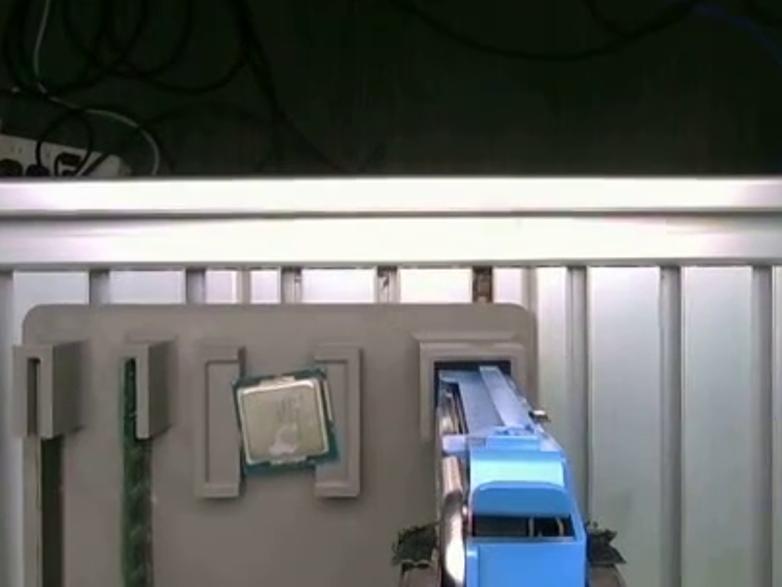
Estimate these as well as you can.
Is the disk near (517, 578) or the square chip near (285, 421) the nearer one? Closer: the disk
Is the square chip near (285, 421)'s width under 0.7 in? nope
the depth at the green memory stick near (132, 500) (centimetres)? Depth: 28.7 cm.
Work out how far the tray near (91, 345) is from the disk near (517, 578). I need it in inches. 9.3 in
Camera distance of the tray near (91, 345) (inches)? Close to 12.0 in.
